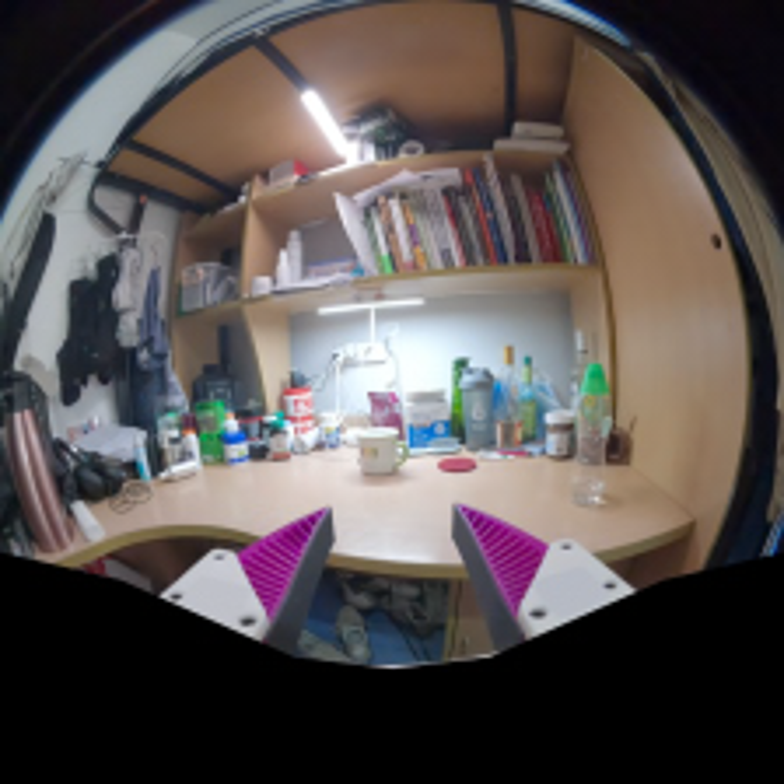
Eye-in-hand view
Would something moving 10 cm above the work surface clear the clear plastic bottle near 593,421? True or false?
false
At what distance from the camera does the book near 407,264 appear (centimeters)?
71.9 cm
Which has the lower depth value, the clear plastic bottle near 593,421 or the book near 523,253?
the clear plastic bottle
